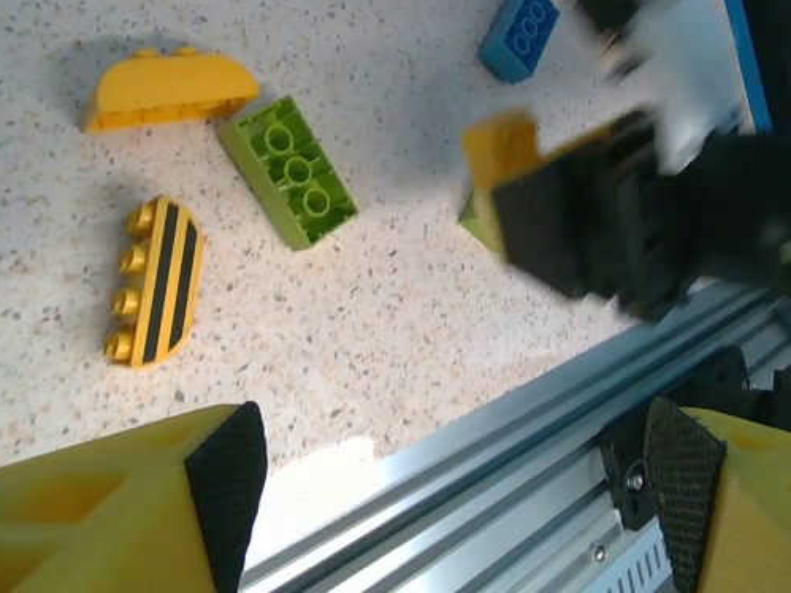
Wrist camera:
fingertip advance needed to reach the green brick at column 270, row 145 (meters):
0.195
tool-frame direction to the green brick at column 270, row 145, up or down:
down
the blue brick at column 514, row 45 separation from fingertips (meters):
0.323
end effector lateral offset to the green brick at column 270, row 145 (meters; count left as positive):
+0.086
